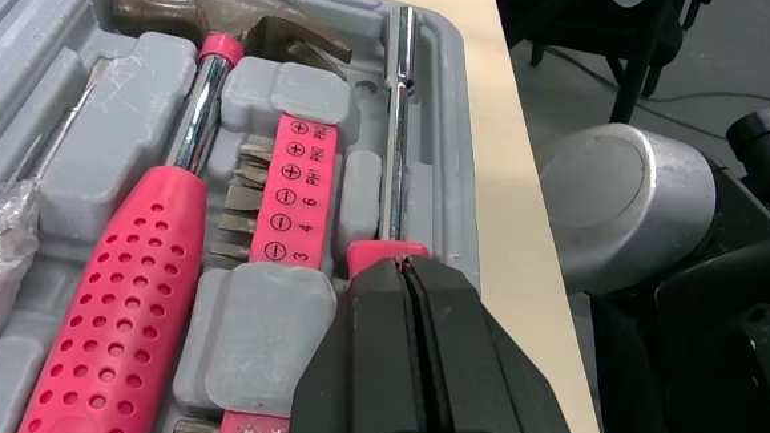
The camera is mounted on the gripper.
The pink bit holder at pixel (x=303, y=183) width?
0.6 inches
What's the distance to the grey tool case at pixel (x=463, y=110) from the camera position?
6.1 inches
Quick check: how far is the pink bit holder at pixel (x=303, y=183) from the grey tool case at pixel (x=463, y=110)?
2.3 inches
